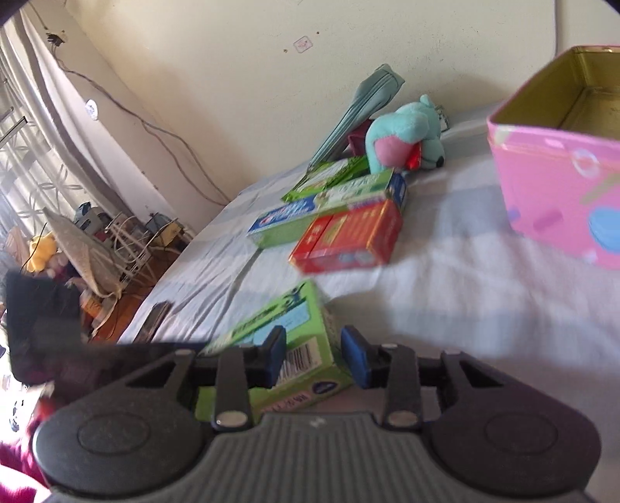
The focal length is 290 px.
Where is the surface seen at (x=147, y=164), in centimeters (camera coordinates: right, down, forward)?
(-50.2, -30.4, 70.5)

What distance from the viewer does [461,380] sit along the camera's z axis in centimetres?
6.8

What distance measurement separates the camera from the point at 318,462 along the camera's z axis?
0.045 metres

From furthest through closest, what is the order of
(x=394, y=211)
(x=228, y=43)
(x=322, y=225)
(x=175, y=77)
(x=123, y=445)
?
(x=175, y=77) → (x=228, y=43) → (x=322, y=225) → (x=394, y=211) → (x=123, y=445)

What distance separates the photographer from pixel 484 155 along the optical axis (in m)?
0.222

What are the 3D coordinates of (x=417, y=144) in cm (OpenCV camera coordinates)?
(9.0, -11.1, 23.1)

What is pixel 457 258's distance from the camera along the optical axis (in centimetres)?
16.4

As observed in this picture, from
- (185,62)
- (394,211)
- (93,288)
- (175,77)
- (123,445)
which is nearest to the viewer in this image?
(123,445)

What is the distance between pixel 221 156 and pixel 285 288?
60.7 centimetres

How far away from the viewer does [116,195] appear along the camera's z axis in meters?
0.948

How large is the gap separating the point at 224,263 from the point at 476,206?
34.1cm

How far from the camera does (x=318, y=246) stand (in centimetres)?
22.9

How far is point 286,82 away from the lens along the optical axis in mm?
459

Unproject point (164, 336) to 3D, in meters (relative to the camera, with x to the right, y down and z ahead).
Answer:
(-0.216, 0.098, 0.357)

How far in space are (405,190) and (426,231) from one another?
61 mm

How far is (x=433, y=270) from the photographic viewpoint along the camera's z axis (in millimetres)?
170

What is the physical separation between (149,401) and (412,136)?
24.4 centimetres

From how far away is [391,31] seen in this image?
1.001 ft

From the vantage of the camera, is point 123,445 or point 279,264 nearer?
point 123,445

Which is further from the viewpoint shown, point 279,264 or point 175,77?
point 175,77

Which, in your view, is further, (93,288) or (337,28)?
(93,288)

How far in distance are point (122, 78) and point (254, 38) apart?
1.843ft

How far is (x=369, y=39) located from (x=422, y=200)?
0.998 feet
